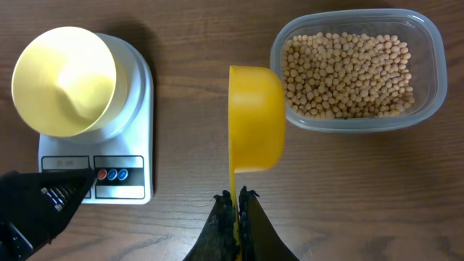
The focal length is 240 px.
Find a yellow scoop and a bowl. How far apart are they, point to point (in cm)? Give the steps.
Yellow scoop: pixel (257, 105), depth ≈ 10.3 cm
Bowl: pixel (69, 80), depth ≈ 28.7 cm
Offset in the image plane ≈ 21.4 cm
Depth offset = 28.7 - 10.3 = 18.4 cm
Straight-line distance = sqrt(offset in the image plane^2 + depth offset^2) = sqrt(21.4^2 + 18.4^2) = 28.2 cm
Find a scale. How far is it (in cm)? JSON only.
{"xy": [112, 149], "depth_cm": 29.7}
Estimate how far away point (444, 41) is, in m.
0.292
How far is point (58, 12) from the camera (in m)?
0.352
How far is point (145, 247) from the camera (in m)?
0.303
